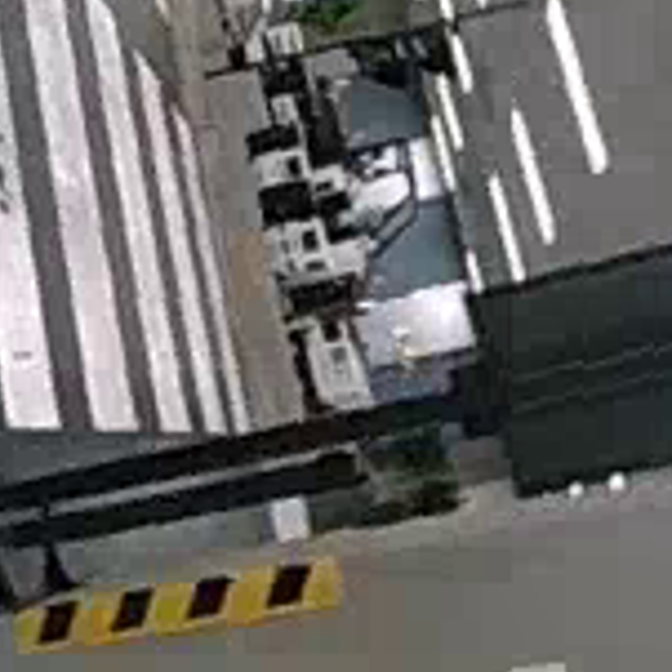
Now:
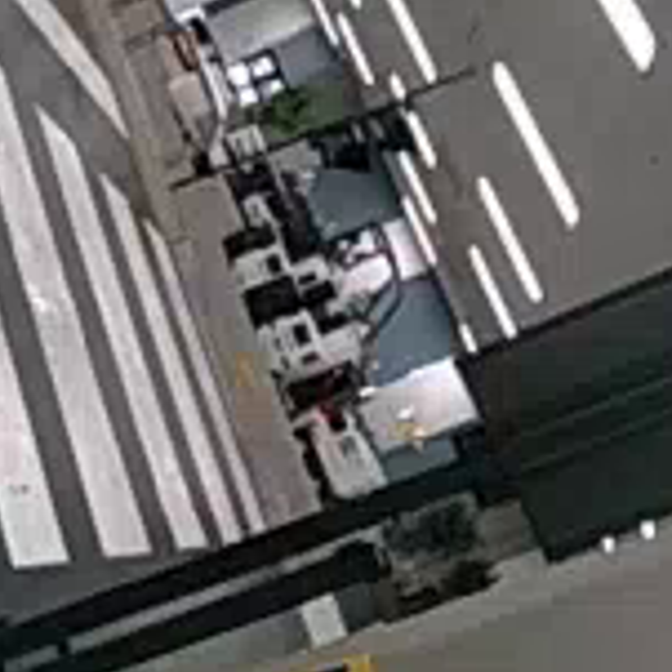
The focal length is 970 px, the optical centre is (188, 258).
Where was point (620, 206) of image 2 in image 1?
[649, 161]
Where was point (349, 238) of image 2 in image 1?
[372, 151]
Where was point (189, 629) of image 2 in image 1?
[168, 508]
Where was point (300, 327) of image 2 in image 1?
[309, 233]
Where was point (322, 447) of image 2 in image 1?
[313, 352]
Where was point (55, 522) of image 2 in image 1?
[52, 391]
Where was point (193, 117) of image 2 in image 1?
[236, 7]
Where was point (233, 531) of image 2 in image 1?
[217, 421]
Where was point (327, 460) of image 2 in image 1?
[316, 366]
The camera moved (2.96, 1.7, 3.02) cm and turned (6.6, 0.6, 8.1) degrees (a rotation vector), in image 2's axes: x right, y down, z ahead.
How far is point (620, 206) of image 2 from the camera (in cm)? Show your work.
Match in image 1: (649, 161)
Lens distortion: small
With the camera's turn undone = (649, 161) rotated by (-6.6, -0.6, -8.1) degrees = (623, 211)
Disparity in y = 211 - 206 = 5 px, too small to triangulate
Estimated depth ≈ 545.3 cm
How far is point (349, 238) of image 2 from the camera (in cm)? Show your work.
Match in image 1: (372, 151)
Lens distortion: small
With the camera's turn undone = (372, 151) rotated by (-6.6, -0.6, -8.1) degrees = (351, 239)
Disparity in x = 351 - 349 = 2 px, too small to triangulate
Estimated depth ≈ 843.5 cm
